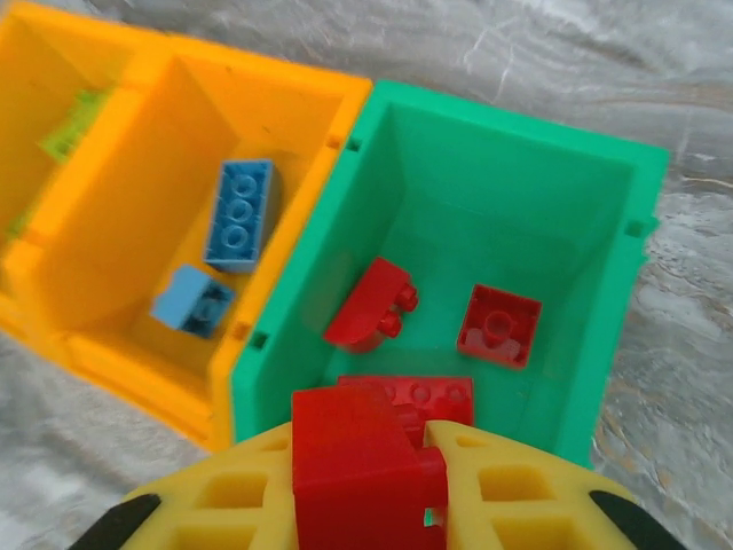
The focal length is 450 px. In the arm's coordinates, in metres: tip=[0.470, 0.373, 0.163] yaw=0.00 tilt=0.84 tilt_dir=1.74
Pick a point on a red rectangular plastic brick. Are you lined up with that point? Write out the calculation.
Red rectangular plastic brick: pixel (349, 453)
Where the gripper would land, going straight down: (373, 444)
Error right in the image ~ 0.001 m
Error up in the image ~ -0.002 m
Image right, in the arm's axes = (cos(yaw), sin(yaw)) = (cos(0.00), sin(0.00)) = (1.000, 0.000)
Image up, in the arm's axes = (-sin(yaw), cos(yaw)) = (0.000, 1.000)
Move = error right * image right + error up * image up = 0.001 * (1.000, 0.000) + (-0.002) * (0.000, 1.000) = (0.001, -0.002) m
Target = tip + move = (0.470, 0.373) + (0.001, -0.002) = (0.471, 0.371) m
Distance to move = sqrt(0.001**2 + (-0.002)**2) = 0.002 m
Lined up (within 0.02 m)? 0.002 < 0.02, so yes
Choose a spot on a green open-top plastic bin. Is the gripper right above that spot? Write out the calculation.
Green open-top plastic bin: pixel (504, 114)
Where the gripper would land, going straight down: (373, 444)
Error right in the image ~ 0.046 m
Error up in the image ~ 0.125 m
Image right, in the arm's axes = (cos(yaw), sin(yaw)) = (cos(0.00), sin(0.00)) = (1.000, 0.000)
Image up, in the arm's axes = (-sin(yaw), cos(yaw)) = (0.000, 1.000)
Move = error right * image right + error up * image up = 0.046 * (1.000, 0.000) + 0.125 * (0.000, 1.000) = (0.046, 0.125) m
Target = tip + move = (0.470, 0.373) + (0.046, 0.125) = (0.516, 0.498) m
Distance to move = sqrt(0.046**2 + 0.125**2) = 0.133 m
Lined up (within 0.02 m)? 0.133 >= 0.02, so no
